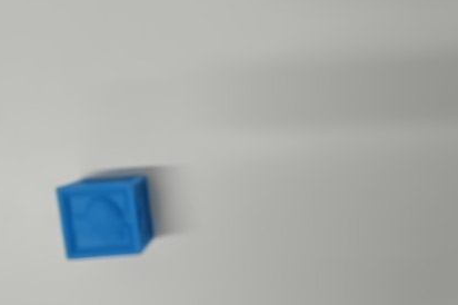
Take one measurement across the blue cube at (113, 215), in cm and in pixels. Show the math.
True size ≈ 6.6 cm
Edges: (60, 221), (150, 211)
Size in pixels = √((150 − 60)² + (221 − 211)²) = 91 px
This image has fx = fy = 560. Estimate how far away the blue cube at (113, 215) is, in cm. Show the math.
Distance from the camera = focal length × true size / size in pixels = 560 × 6.6 / 91 = 40.6 cm
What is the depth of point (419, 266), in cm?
46.5
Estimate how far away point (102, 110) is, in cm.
44.0
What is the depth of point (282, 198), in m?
0.454
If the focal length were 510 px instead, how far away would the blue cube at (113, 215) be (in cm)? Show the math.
Distance from the camera = focal length × true size / size in pixels = 510 × 6.6 / 91 = 37.0 cm
